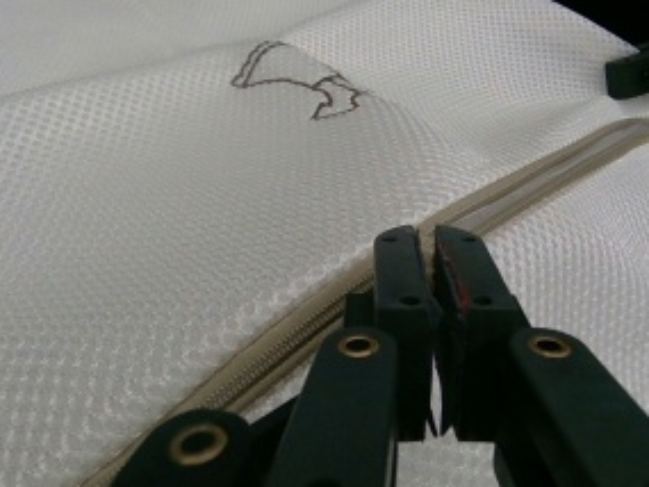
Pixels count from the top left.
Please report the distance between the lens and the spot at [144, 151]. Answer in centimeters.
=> 24.5 cm
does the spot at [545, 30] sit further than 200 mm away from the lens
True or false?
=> True
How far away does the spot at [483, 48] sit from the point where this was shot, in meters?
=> 0.301 m
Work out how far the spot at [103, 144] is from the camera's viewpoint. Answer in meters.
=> 0.243 m
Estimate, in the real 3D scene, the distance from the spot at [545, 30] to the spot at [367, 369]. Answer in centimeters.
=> 30.5 cm
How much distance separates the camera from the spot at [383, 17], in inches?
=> 12.5 in
